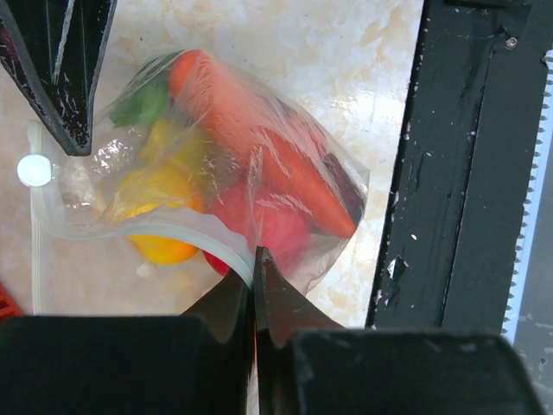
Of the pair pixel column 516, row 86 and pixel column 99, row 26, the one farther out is pixel column 516, row 86.
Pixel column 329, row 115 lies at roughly 35.7 cm from the camera.
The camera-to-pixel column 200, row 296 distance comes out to 35.6 cm.
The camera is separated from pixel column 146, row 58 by 35.7 cm.
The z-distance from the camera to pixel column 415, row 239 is 35.4 cm.
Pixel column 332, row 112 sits 35.7 cm from the camera.
